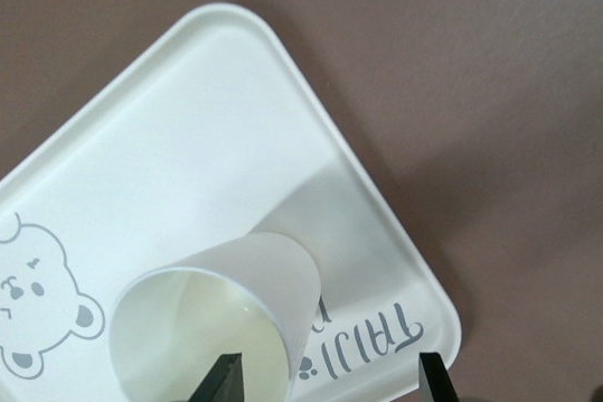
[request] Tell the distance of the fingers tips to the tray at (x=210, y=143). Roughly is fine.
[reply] 13 centimeters
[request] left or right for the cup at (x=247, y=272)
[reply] Left
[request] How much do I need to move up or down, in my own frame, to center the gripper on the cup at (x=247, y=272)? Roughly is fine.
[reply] Up by 4 centimeters
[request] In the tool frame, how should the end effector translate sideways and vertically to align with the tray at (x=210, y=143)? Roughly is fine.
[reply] Left by 7 centimeters and up by 9 centimeters
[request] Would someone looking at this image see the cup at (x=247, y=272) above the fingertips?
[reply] Yes
